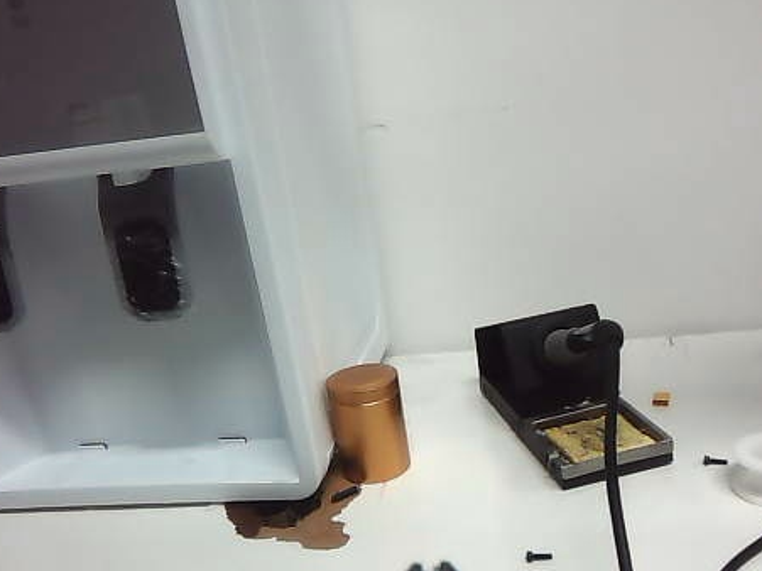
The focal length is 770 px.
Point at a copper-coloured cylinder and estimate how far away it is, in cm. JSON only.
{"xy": [364, 392], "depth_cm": 46.2}
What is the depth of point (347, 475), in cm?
49.0
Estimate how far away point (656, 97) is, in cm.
57.3
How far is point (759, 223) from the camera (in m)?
0.601
